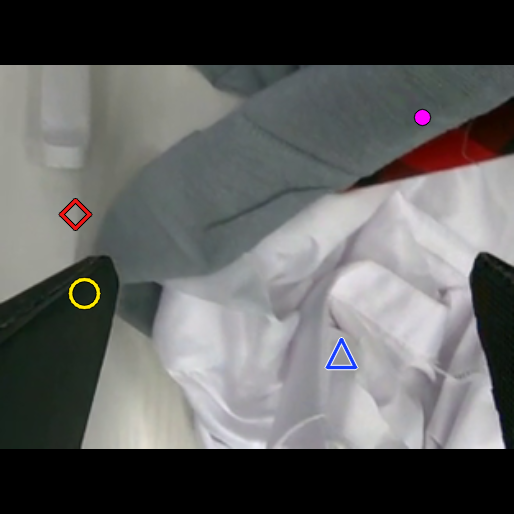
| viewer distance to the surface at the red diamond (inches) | 15.0 |
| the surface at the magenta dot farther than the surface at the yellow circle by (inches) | 1.6 |
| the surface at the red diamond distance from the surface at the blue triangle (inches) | 7.2 |
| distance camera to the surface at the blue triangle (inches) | 13.0 |
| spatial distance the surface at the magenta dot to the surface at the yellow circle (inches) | 4.2 |
